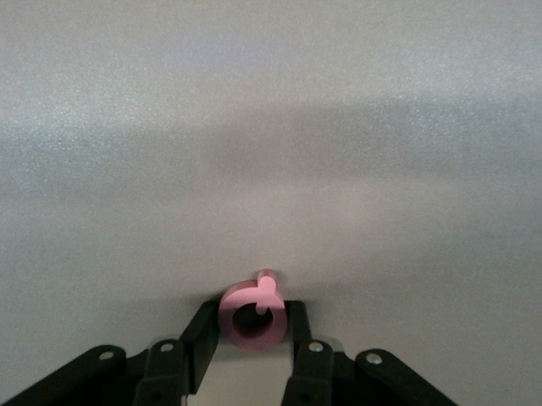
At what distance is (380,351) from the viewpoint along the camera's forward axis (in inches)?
4.36

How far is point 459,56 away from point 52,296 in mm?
207

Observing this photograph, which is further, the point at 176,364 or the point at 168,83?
the point at 168,83

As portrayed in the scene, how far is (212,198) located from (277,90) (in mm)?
53

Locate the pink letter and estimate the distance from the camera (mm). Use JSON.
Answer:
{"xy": [251, 312], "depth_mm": 154}

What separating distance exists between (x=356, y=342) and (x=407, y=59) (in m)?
0.13

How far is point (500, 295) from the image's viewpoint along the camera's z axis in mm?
156

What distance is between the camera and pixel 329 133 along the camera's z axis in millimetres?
137

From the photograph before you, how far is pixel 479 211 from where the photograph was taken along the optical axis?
0.479ft

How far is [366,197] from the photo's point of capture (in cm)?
14.4

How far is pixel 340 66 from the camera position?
13.1 centimetres

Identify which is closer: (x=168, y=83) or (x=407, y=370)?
(x=407, y=370)

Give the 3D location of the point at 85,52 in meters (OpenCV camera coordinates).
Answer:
(-0.075, -0.061, 0.129)

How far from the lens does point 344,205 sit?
0.473 feet

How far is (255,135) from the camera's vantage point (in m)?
0.14

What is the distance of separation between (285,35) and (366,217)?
8.3 centimetres

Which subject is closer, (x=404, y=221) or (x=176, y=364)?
(x=176, y=364)

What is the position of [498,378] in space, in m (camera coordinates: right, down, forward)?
(0.115, 0.088, 0.166)
